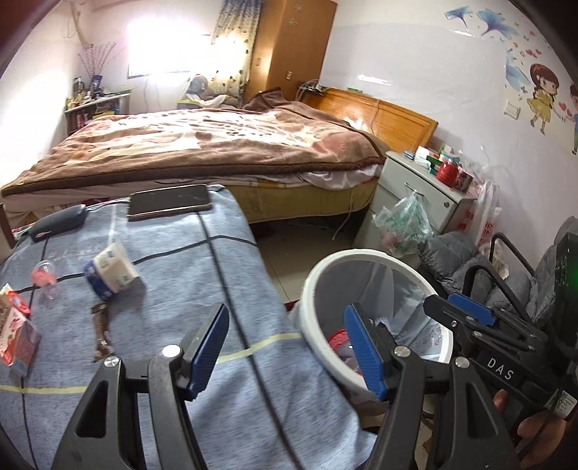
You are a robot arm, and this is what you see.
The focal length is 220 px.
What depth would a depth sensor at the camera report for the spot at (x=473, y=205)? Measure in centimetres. Approximately 73.0 cm.
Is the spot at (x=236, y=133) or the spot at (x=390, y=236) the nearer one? The spot at (x=390, y=236) is in front.
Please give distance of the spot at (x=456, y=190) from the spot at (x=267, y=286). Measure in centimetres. Best guess: 86.1 cm.
